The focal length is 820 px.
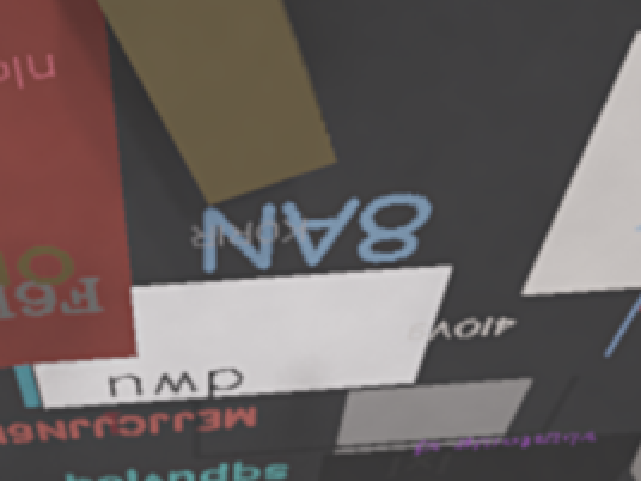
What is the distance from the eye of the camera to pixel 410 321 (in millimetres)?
315

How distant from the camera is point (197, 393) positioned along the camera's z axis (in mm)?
327

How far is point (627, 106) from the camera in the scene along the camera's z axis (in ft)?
0.838

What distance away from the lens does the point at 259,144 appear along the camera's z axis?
0.656ft

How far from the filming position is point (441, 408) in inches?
14.40

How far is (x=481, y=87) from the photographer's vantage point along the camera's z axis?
0.784 feet

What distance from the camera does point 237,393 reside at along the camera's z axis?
1.089 ft
